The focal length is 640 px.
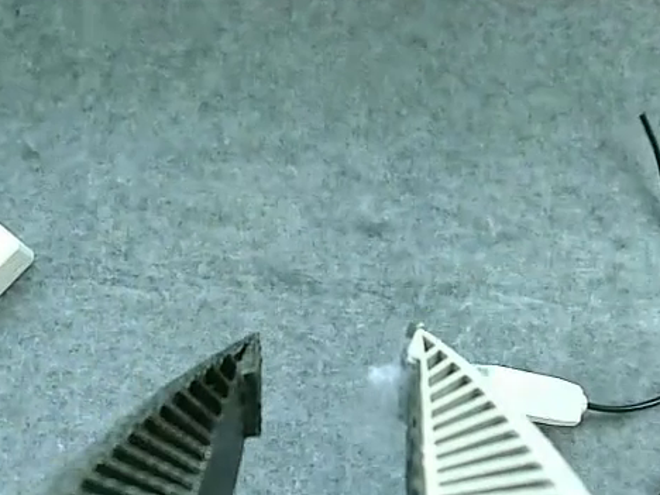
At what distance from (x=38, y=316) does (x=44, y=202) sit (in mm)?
53

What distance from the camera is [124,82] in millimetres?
311

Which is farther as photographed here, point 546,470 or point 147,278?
point 147,278

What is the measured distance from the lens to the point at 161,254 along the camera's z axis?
294 millimetres

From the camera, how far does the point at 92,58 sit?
0.311 m

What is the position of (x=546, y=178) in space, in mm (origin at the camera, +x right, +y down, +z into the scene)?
(112, -36, 339)

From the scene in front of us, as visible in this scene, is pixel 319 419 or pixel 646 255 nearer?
pixel 319 419

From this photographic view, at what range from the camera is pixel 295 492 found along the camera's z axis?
280 millimetres

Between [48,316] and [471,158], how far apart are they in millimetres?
220

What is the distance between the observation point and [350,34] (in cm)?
34.0

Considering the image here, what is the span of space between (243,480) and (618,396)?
185 mm

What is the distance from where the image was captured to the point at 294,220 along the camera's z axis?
0.310 meters

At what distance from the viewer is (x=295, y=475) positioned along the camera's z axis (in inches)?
11.10

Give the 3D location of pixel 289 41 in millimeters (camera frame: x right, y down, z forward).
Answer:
(-21, -107, 333)

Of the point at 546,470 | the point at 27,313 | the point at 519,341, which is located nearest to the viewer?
the point at 546,470

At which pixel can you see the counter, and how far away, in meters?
(315, 95), 0.328 meters

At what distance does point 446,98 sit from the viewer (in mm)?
341

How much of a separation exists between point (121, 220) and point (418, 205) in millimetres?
145
